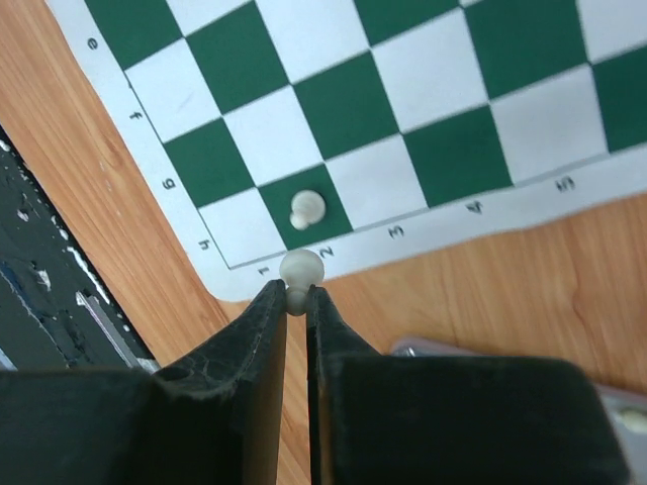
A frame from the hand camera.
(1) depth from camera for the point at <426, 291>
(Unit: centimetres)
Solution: 22.1 cm.
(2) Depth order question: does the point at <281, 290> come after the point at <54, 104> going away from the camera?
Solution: No.
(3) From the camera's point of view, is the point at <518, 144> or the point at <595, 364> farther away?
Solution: The point at <595, 364>.
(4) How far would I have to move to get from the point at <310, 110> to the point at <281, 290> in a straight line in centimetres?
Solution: 9.0 cm.
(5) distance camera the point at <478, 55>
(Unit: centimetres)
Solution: 16.8 cm.
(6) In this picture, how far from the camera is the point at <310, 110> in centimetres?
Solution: 19.2 cm.
